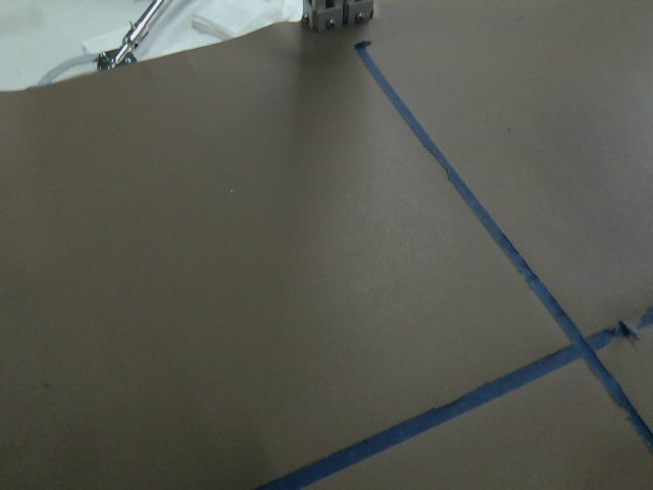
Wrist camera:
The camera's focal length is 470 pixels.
Question: What depth would a depth sensor at the camera report for the spot at x=411, y=371?
[A] 0.584 metres [B] 0.300 metres
Answer: [B]

Question: the spot at x=155, y=442 vs the spot at x=6, y=219, which is further away
[A] the spot at x=6, y=219 [B] the spot at x=155, y=442
Answer: [A]

Question: What's the z-distance of the spot at x=374, y=259 from the camera?
[A] 0.160 metres [B] 0.343 metres
Answer: [B]

Question: How far do you reckon the spot at x=295, y=270 is from the spot at x=155, y=442?
[A] 0.093 metres [B] 0.139 metres
Answer: [B]

Question: How far is the spot at x=219, y=310 from me, looking through this camera?
[A] 0.321 metres [B] 0.552 metres
Answer: [A]

Question: How far is the spot at x=411, y=371 to the spot at x=6, y=219?
[A] 0.317 metres [B] 0.617 metres [C] 1.202 metres [D] 2.342 metres
Answer: [A]

Question: Depth reading at the spot at x=295, y=270?
[A] 0.338 metres [B] 0.242 metres
Answer: [A]

